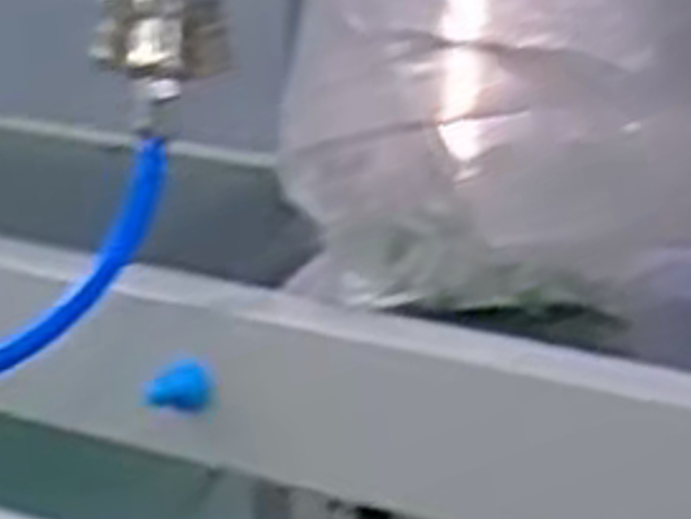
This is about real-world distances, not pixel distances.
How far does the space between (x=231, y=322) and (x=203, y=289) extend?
0.02m

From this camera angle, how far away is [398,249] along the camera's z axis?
27.62 inches

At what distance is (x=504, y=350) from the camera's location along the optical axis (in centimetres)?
64.3

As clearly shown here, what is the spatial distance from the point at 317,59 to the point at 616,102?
16.1 cm

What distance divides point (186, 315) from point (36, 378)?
0.197 ft

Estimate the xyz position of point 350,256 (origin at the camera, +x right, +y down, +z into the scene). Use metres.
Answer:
(0.002, -0.001, 0.707)

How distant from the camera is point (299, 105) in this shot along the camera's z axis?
0.78 metres

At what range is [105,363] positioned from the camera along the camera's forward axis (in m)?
0.66

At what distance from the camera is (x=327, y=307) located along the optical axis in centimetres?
66.7

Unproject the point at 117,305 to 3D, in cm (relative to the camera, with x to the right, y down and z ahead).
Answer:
(-8.5, 1.7, 66.0)

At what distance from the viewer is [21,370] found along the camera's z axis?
0.67m

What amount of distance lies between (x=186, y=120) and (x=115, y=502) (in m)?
0.29

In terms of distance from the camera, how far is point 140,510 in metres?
1.21

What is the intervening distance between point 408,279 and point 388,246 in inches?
0.94

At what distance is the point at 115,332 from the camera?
0.66 meters

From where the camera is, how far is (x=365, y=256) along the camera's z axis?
0.70m

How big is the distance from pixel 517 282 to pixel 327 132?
120 millimetres

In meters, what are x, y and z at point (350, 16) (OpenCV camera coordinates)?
(0.002, -0.106, 0.769)
